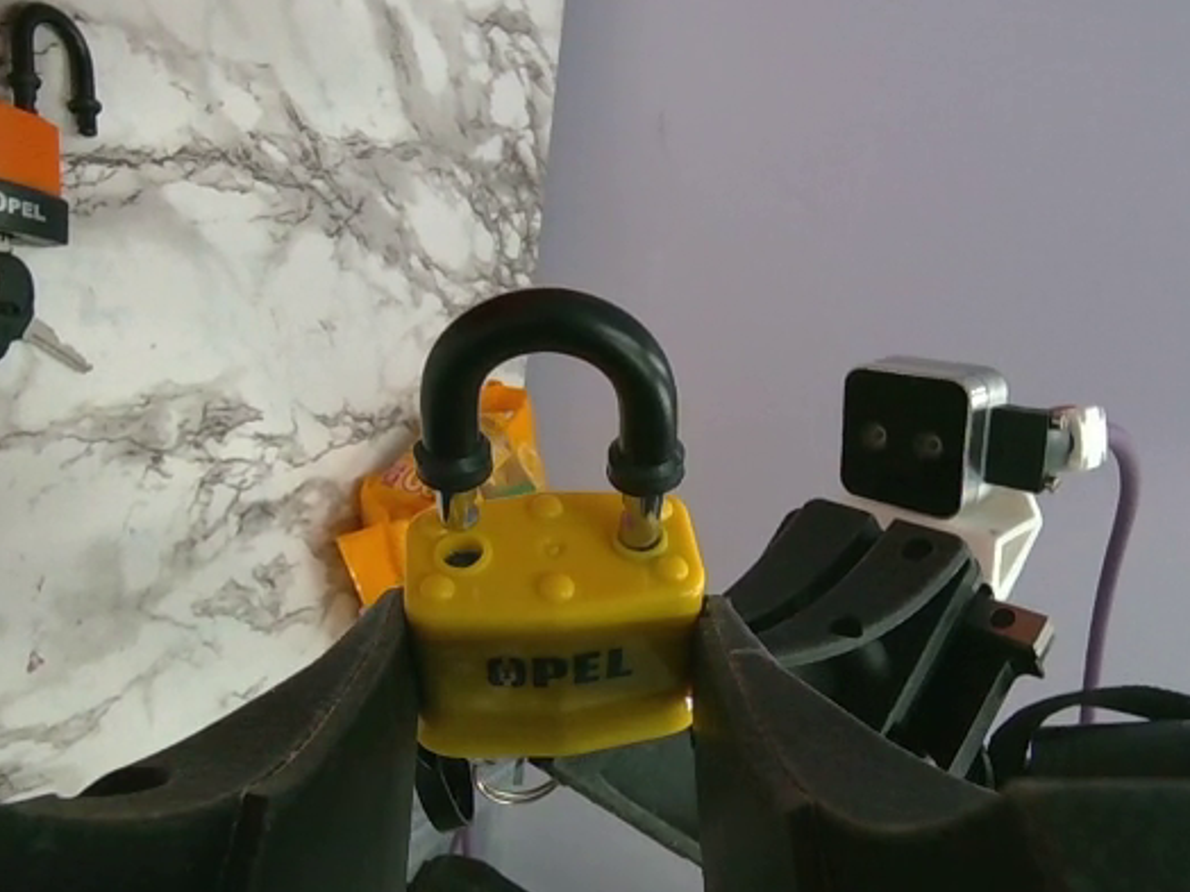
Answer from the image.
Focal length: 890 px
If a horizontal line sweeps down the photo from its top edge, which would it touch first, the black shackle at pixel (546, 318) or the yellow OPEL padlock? the black shackle
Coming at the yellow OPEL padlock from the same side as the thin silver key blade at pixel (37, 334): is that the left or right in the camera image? left
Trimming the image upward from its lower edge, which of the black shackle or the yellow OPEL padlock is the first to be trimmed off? the yellow OPEL padlock
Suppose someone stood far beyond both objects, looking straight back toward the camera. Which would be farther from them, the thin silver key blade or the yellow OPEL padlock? the yellow OPEL padlock
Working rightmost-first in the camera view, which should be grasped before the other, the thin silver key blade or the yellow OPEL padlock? the yellow OPEL padlock
